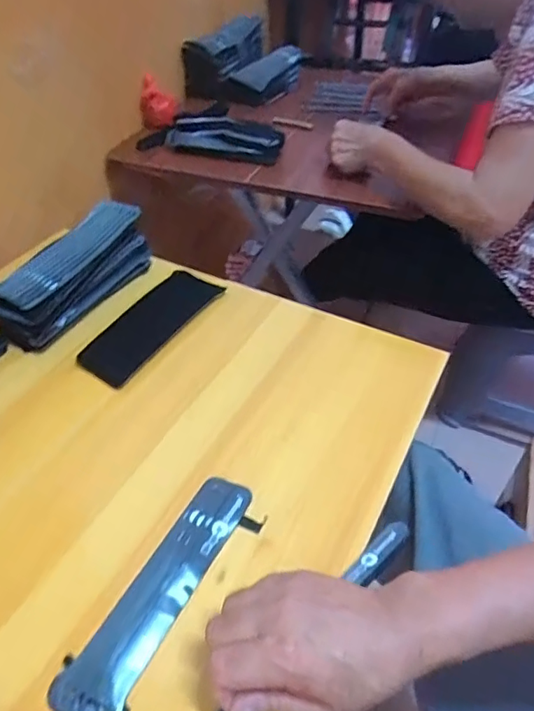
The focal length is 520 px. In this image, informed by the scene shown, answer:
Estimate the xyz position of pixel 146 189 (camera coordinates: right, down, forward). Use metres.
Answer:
(-0.370, -0.511, 1.577)

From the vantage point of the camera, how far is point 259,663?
0.307m

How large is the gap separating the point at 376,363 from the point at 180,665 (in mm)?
349

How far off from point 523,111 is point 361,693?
62.4cm

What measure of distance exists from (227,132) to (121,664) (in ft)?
2.546

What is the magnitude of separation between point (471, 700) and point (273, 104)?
3.394 feet

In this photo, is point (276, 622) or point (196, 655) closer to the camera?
point (276, 622)

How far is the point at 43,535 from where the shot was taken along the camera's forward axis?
456 mm

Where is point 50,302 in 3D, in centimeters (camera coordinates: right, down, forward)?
(-24.4, -6.0, 57.8)

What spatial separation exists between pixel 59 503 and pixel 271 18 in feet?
5.155

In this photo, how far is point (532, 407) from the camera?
40.32 inches

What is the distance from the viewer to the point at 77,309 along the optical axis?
615 mm

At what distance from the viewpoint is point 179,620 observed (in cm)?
38.4

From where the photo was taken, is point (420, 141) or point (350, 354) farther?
point (420, 141)

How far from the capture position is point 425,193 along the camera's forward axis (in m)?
0.731

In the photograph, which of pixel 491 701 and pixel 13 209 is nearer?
pixel 491 701

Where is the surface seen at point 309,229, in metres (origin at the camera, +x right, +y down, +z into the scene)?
(0.141, -0.418, 1.714)

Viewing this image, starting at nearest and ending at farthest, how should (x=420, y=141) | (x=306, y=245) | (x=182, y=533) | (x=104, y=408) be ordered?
(x=182, y=533), (x=104, y=408), (x=420, y=141), (x=306, y=245)

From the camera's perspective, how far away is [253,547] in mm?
431

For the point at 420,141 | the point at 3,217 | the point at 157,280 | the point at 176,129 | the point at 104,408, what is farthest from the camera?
the point at 420,141

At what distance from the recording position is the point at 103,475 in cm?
49.8

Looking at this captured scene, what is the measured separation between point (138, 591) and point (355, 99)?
3.271ft

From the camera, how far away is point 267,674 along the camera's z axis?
305mm
